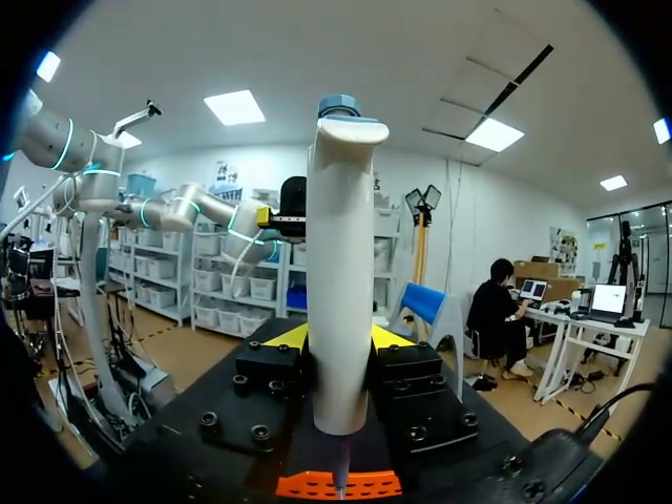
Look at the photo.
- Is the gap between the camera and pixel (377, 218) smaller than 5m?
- Yes
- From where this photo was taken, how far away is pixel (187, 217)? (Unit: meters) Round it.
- 0.7m
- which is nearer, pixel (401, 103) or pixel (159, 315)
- Pixel (401, 103)
